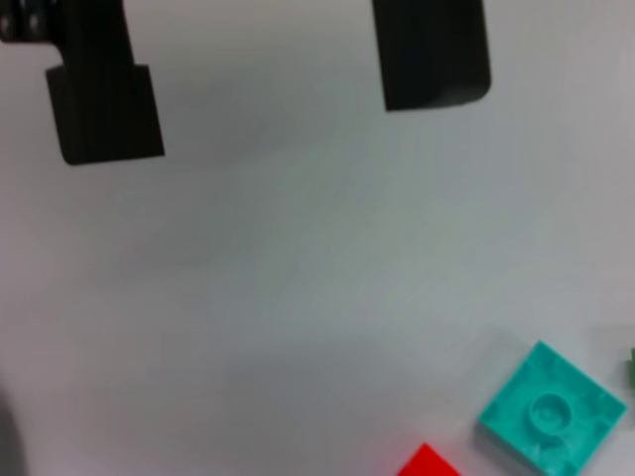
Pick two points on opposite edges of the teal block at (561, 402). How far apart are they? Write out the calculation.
True size ≈ 3.2 cm
Edges: (521, 455), (584, 373)
Size in pixels = √((584 - 521)² + (455 - 373)²) = 103 px
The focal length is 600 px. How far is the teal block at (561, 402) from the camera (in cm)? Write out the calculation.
Depth = focal length × true size / size in pixels = 600 × 3.2 / 103 = 18.6 cm
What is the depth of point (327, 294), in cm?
21.5
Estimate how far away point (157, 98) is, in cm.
24.6
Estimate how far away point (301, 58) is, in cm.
24.2
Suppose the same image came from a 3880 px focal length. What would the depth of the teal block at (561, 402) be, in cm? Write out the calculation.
Depth = focal length × true size / size in pixels = 3880 × 3.2 / 103 = 120.5 cm
